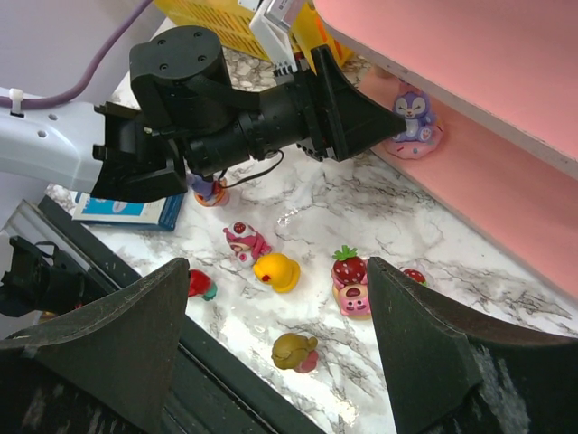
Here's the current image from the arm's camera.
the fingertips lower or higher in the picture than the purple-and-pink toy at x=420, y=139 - lower
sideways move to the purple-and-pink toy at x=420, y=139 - right by 14.0 centimeters
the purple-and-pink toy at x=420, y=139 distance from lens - 36.3 centimeters
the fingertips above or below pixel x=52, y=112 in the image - below
